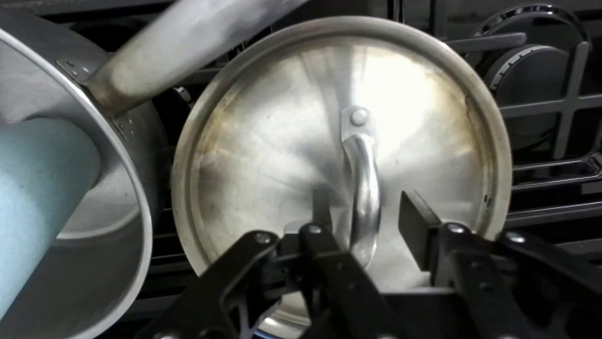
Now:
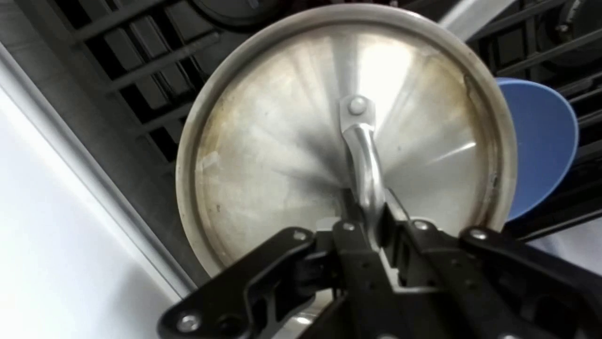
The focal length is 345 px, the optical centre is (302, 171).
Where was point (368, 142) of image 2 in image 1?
moved
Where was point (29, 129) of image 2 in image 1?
out of view
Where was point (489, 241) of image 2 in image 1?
on the gripper
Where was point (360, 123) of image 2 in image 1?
moved
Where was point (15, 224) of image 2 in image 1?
out of view
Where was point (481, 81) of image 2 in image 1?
moved
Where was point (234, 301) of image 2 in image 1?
on the gripper
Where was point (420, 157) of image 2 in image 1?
moved
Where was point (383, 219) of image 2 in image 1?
on the gripper
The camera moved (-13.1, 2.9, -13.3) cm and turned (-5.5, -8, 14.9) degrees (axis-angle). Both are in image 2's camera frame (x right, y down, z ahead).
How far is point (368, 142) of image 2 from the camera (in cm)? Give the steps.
Match in image 1: it moved, so can't triangulate
Depth: about 16.3 cm
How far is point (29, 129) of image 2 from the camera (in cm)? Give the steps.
Match in image 1: out of view, so can't triangulate
Depth: about 37.1 cm
